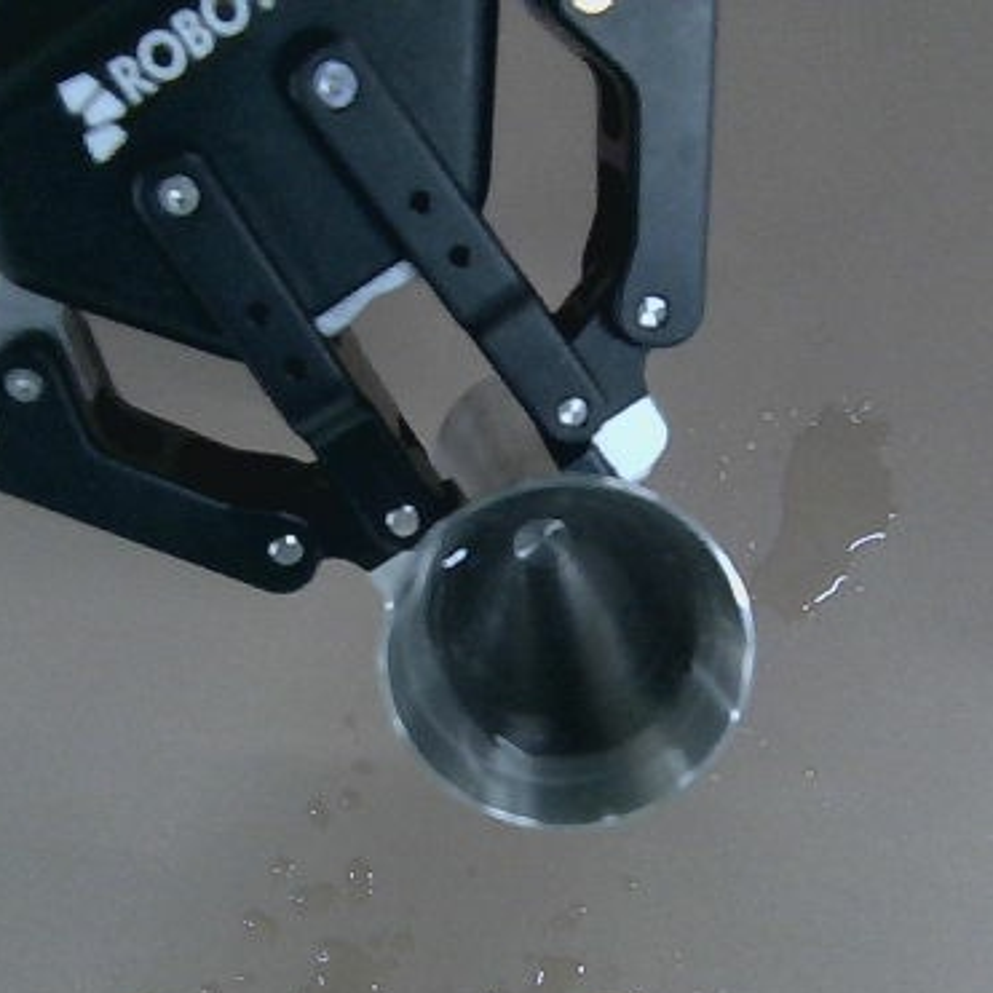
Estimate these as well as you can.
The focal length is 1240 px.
Q1. Can the hand, opened 3 centimeters, get around the metal jigger?
A1. nope

Q2. How far from the camera would you say the metal jigger is (cm)?
A2. Close to 17.8 centimeters.

